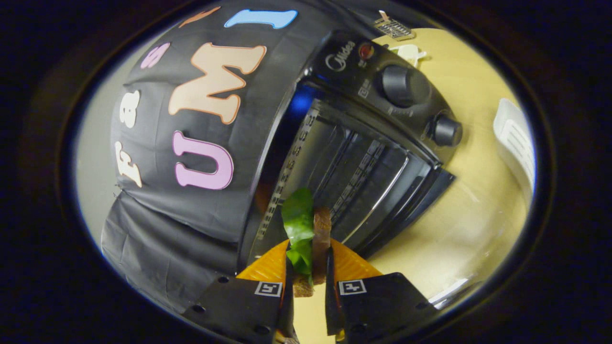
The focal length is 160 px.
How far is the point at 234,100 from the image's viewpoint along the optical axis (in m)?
0.446

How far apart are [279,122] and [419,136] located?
10.8 centimetres

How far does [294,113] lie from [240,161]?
595mm

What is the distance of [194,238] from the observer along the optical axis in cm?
67.3

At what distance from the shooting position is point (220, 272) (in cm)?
59.3

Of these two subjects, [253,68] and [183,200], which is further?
[183,200]

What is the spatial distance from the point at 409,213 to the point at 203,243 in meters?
0.985

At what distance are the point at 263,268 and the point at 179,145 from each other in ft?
2.260

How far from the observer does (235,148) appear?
1.842ft

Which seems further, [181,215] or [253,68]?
[181,215]

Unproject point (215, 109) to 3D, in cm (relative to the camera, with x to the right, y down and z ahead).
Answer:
(-34.3, -28.7, 44.4)

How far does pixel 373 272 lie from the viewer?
0.072 meters

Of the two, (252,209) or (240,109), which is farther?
(240,109)

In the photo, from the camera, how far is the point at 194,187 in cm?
61.0

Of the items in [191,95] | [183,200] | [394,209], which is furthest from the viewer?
[183,200]

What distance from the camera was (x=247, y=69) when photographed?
0.385 metres

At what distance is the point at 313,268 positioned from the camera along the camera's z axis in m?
0.100

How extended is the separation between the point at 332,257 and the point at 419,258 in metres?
0.148

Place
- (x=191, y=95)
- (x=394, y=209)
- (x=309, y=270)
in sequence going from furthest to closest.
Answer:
(x=191, y=95), (x=394, y=209), (x=309, y=270)

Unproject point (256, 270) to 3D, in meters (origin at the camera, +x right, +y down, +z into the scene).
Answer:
(-0.034, 0.066, 0.078)

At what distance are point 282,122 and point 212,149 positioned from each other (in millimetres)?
604

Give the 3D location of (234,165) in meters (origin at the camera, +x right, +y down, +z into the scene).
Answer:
(-0.316, -0.064, 0.601)

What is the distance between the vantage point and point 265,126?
53.8 centimetres
